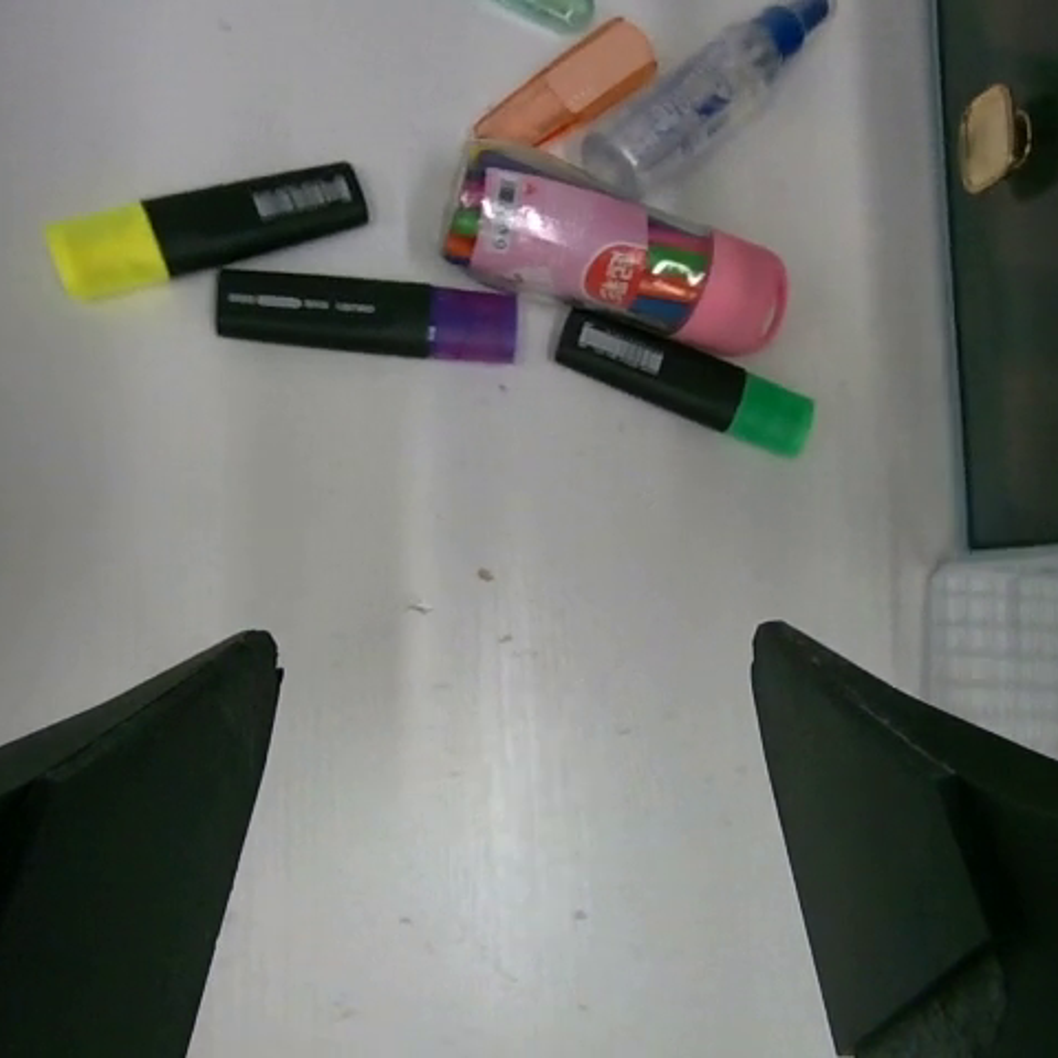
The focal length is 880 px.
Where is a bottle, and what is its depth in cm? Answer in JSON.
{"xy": [668, 131], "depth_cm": 32.4}
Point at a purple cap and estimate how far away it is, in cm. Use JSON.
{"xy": [474, 320], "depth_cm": 30.9}
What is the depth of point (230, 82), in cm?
31.0
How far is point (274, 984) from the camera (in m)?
0.29
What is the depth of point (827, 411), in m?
0.36
